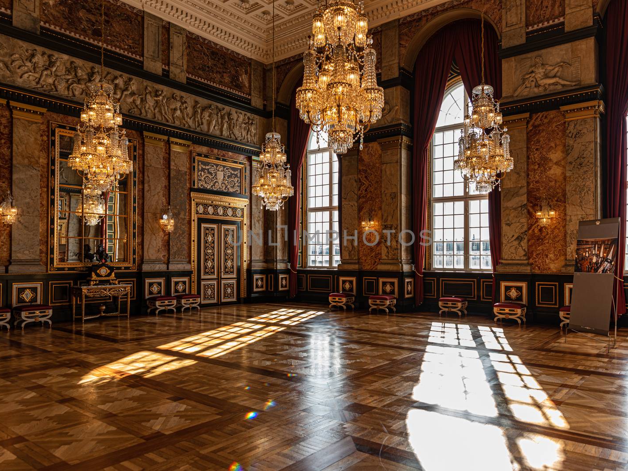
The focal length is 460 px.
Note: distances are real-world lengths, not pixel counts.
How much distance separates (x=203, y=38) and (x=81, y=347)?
28.2 feet

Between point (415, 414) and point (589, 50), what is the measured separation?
808 cm

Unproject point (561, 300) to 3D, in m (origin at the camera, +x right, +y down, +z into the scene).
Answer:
(4.70, 1.24, 8.54)

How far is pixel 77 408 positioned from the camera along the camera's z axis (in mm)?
3934

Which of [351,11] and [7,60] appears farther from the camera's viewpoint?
[7,60]

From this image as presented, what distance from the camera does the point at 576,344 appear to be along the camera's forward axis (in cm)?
663

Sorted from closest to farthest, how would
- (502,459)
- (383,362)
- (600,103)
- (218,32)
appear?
(502,459)
(383,362)
(600,103)
(218,32)

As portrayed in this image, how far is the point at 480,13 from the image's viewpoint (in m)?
9.72

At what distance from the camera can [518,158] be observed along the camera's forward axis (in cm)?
914

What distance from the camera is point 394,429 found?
3.36 m

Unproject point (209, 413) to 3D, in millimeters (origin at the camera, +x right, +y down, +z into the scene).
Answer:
(-852, 1454, 3757)

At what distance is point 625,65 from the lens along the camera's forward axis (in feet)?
27.4

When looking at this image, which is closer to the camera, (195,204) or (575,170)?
(575,170)

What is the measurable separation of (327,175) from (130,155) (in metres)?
5.26

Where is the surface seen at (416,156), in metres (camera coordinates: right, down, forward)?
(2.48, -1.90, 10.96)

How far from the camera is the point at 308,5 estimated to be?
11.6 m

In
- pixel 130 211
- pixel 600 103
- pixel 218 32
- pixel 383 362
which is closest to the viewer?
pixel 383 362

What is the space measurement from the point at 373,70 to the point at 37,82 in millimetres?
6734

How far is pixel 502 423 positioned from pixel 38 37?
33.3 ft

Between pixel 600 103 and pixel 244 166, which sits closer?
pixel 600 103

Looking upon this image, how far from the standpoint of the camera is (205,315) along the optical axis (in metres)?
10.0

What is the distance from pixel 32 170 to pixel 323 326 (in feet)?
20.6

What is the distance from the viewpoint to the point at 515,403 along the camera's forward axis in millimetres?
3967
